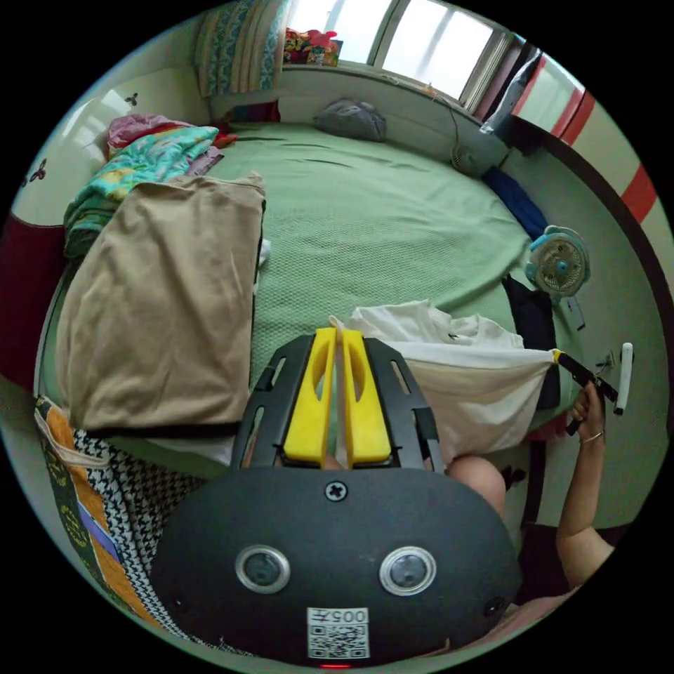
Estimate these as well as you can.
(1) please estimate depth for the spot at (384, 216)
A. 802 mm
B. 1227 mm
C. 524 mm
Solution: C.
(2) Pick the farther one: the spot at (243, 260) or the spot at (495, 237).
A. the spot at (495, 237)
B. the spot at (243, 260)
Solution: A.
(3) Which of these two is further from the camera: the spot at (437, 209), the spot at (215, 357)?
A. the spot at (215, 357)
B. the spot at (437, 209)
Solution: B.
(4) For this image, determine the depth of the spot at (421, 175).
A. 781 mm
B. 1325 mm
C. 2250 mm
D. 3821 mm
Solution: A.
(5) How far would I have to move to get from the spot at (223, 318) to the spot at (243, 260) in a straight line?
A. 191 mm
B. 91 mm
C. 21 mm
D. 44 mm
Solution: B.
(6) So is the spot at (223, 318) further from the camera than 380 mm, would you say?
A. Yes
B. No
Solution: B.
